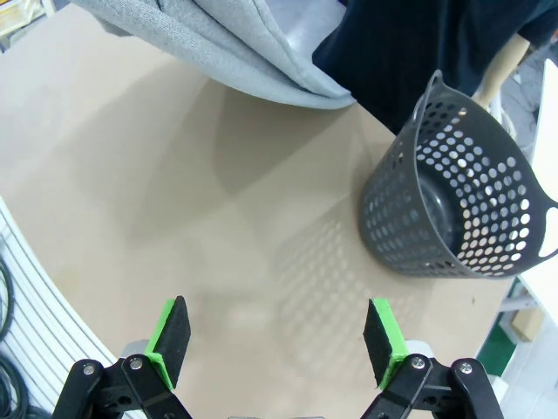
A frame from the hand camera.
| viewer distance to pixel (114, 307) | 39.2 cm |
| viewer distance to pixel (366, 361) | 43.3 cm |
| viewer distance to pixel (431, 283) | 48.7 cm |
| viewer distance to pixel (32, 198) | 40.6 cm |
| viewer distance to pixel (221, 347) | 40.5 cm |
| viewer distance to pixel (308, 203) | 48.6 cm |
